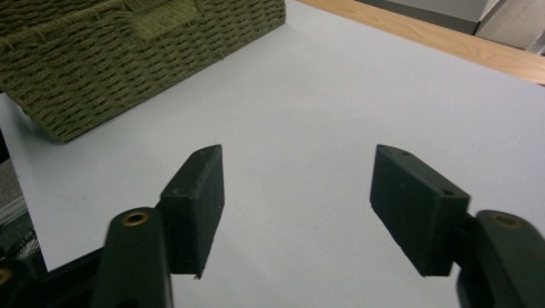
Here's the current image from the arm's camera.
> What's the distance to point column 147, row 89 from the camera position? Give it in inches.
14.5
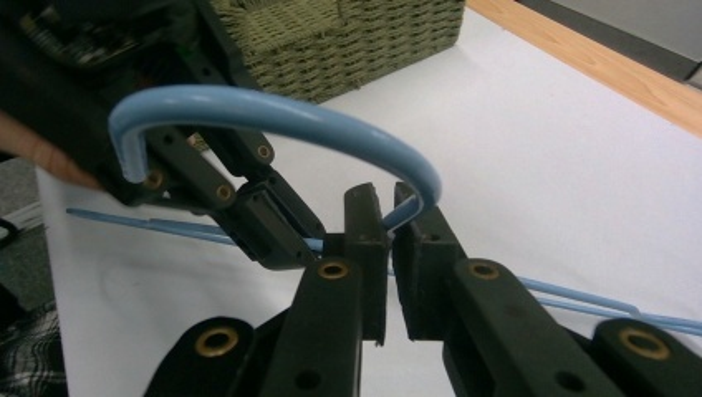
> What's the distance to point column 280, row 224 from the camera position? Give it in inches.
5.2
